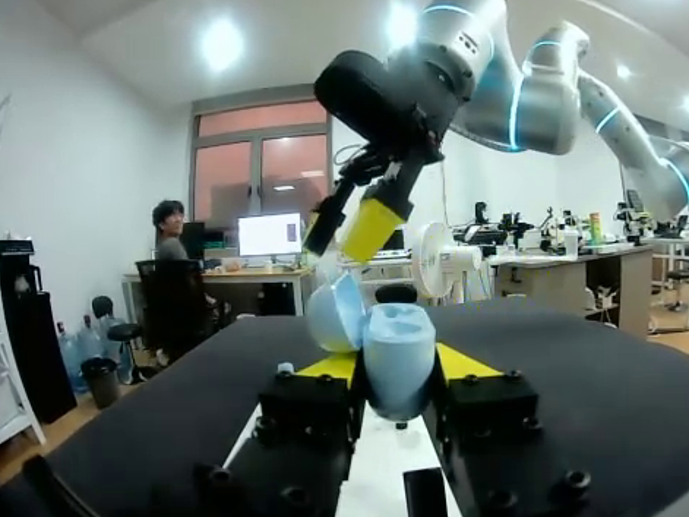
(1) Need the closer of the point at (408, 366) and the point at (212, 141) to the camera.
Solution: point at (408, 366)
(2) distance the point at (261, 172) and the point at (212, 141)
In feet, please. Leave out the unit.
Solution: 2.4
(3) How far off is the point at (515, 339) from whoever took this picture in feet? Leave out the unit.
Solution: 1.3
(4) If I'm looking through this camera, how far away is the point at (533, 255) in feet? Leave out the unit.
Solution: 4.9
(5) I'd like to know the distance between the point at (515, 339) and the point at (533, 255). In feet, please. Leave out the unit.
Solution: 4.4
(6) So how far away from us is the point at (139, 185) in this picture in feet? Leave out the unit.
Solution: 7.8
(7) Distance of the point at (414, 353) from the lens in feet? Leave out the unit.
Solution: 0.3
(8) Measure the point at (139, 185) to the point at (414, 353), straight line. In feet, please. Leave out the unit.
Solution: 10.1
